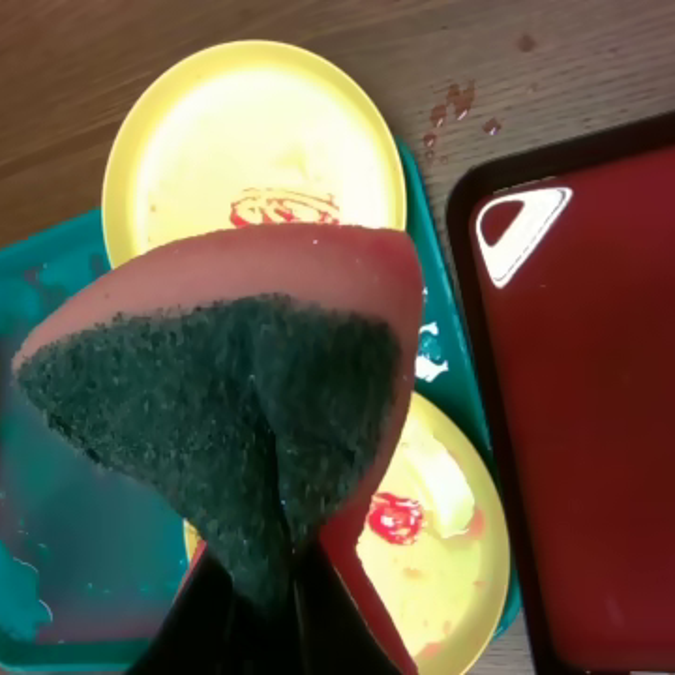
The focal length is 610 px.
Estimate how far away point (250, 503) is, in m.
0.076
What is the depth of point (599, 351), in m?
0.301
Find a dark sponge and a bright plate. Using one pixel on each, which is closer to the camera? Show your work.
Dark sponge: pixel (220, 400), depth: about 7.7 cm
Bright plate: pixel (254, 143), depth: about 35.2 cm
Depths: 7.7 < 35.2
Closer to the camera: dark sponge
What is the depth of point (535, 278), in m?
0.310
